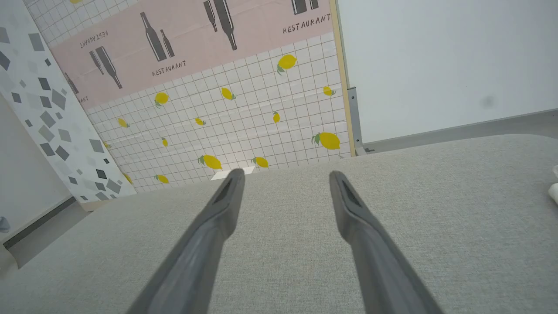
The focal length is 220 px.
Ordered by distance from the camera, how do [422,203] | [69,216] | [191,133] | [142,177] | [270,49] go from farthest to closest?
[69,216]
[142,177]
[191,133]
[270,49]
[422,203]

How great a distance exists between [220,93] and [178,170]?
49.9 cm

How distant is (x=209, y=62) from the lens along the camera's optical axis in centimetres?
85.7

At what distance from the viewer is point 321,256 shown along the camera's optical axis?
0.793 feet

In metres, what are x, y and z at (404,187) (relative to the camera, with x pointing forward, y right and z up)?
(0.309, 0.181, -0.045)

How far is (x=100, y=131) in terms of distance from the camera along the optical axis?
1093 millimetres

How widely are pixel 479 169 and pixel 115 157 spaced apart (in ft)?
4.818

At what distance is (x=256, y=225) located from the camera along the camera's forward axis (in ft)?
1.024

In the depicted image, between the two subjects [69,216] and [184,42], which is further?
[69,216]

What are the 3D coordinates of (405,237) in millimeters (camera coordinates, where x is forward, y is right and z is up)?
(236, 140, -90)

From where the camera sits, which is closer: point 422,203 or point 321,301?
point 321,301

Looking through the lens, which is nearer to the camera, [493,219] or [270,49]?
[493,219]

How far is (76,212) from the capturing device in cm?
150.3

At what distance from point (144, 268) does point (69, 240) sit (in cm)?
34.9

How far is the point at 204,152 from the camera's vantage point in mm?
1054

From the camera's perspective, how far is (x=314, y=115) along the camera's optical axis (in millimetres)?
883

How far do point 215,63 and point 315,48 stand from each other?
1.308 ft

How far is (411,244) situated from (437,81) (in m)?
0.965

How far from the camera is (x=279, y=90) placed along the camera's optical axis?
0.863 metres

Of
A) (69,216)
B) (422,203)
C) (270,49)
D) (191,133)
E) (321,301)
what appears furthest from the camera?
(69,216)

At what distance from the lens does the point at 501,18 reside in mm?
771

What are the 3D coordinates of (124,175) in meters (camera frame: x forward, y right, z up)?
(1.211, -0.886, -0.113)

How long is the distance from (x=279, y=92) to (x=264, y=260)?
2.361ft
